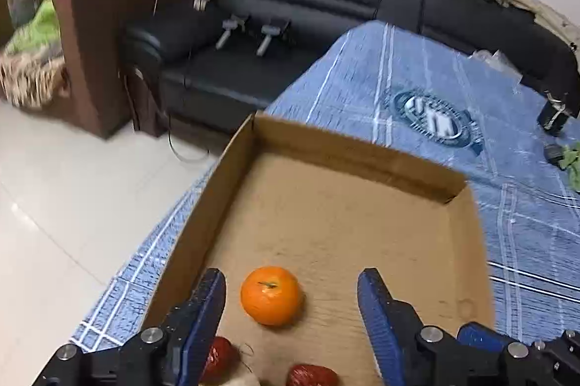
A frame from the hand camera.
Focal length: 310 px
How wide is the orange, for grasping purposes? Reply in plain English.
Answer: The orange measures 0.038 m across.
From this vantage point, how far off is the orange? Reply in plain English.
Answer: In camera coordinates, the orange has a depth of 0.162 m.
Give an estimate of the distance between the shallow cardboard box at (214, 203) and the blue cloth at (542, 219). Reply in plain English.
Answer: Measured point to point, the shallow cardboard box and the blue cloth are 0.361 m apart.
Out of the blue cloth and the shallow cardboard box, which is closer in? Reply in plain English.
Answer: Checking the blue cloth against the shallow cardboard box, the one with less depth is the shallow cardboard box.
